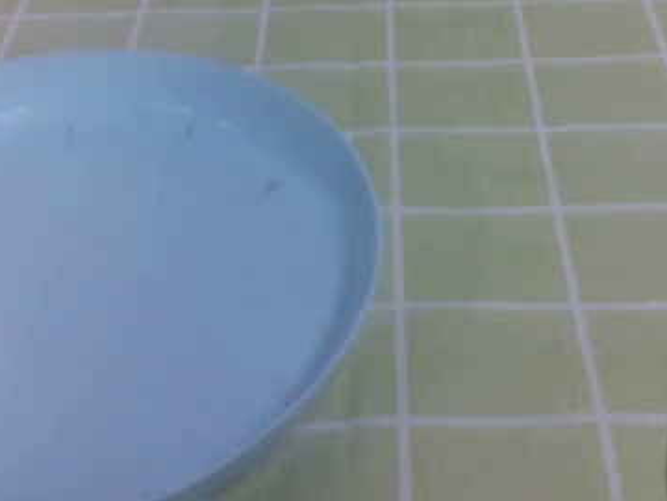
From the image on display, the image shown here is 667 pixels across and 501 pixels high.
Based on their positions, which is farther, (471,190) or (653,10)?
(653,10)

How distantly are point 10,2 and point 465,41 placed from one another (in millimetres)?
200

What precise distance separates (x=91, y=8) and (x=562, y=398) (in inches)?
11.13

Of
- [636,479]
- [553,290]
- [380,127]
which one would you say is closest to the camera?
[636,479]

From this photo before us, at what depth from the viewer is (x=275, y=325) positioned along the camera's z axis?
1.062ft

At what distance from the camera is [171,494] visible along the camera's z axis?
10.63 inches

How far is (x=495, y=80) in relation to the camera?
0.422 metres

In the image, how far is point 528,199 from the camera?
0.368 metres

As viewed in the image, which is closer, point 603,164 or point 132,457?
point 132,457

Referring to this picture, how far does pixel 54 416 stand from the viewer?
0.304 metres

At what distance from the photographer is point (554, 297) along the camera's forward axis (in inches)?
13.07

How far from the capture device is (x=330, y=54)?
0.443 metres

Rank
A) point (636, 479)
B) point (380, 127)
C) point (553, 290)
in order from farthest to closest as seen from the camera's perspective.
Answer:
point (380, 127), point (553, 290), point (636, 479)

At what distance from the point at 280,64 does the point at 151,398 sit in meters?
0.176

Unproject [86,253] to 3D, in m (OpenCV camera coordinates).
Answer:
(-0.077, 0.001, 0.353)

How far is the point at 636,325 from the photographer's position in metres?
0.322

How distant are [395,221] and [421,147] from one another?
0.042 meters

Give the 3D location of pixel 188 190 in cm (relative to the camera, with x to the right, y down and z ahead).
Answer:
(-4.8, -2.0, 37.3)

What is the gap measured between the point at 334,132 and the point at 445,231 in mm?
49

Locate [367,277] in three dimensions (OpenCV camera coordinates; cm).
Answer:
(1.0, 0.8, 31.9)

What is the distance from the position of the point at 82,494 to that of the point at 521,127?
0.661 feet

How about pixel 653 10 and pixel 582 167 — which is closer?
pixel 582 167

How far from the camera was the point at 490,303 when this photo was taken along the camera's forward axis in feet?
1.089
